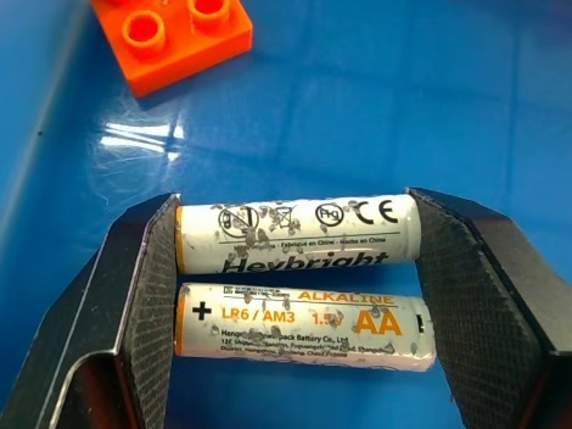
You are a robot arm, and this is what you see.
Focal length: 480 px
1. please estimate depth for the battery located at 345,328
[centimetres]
9 cm
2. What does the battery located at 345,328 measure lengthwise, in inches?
2 in
